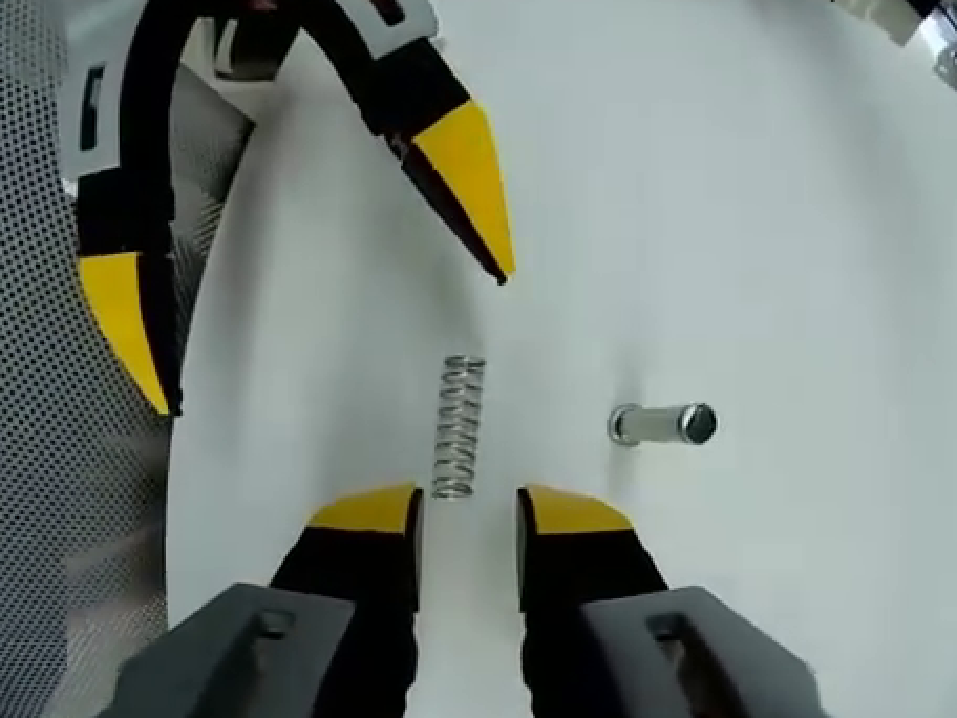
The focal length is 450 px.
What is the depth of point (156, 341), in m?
0.101
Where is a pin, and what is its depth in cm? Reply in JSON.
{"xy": [666, 423], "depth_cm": 11.6}
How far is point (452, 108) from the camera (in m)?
0.109
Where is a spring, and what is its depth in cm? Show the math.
Pixel: (458, 418)
Edge pixels: (451, 498), (464, 356)
Size in the image = sqrt((464 - 451)^2 + (498 - 356)^2) = 143 px
Physical size ≈ 5.4 cm
Distance = focal length * physical size / size in the image = 450 * 5.4 / 143 = 17.0 cm
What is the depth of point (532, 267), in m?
0.180
